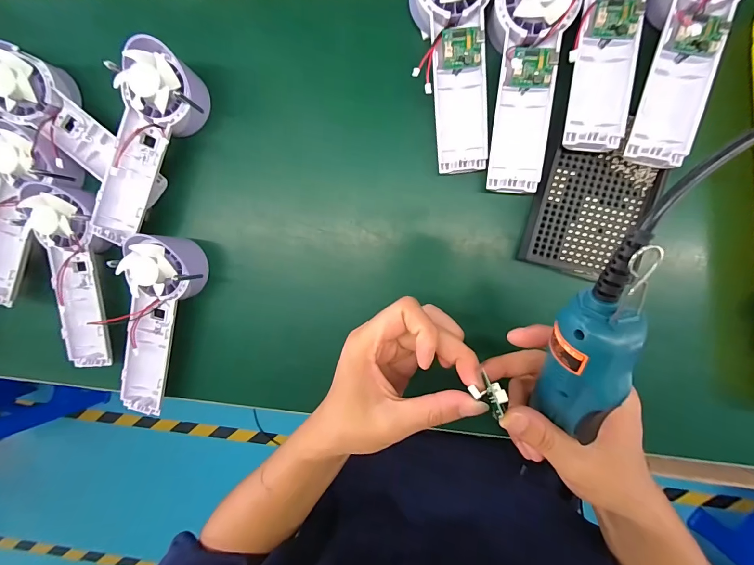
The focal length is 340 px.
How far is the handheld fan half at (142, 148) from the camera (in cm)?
31.5
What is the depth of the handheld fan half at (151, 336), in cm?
33.3
